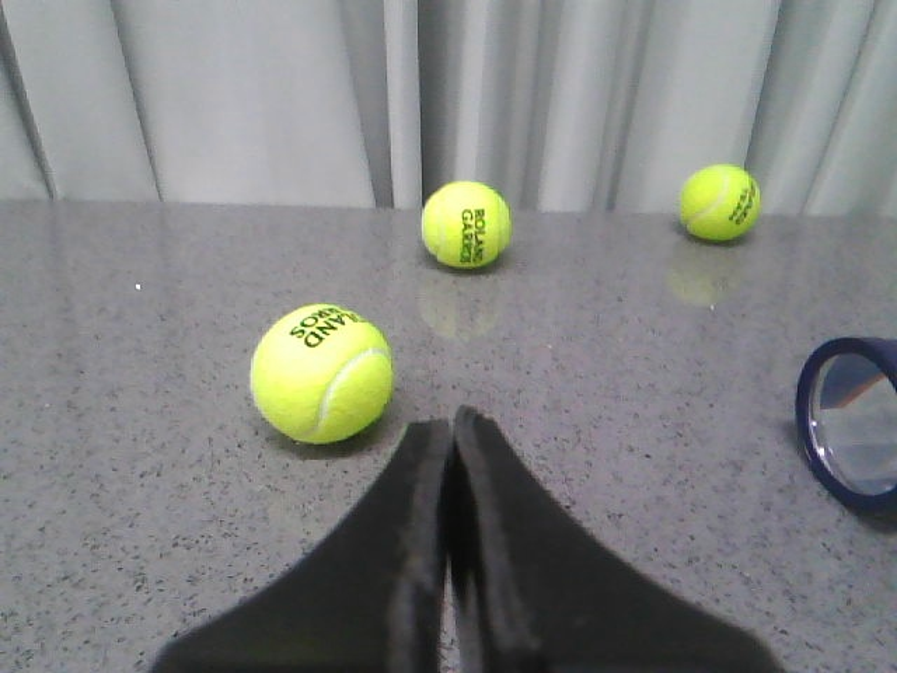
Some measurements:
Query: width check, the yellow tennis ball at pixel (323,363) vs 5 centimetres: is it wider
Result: yes
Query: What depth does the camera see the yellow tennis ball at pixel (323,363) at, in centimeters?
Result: approximately 31.5 centimetres
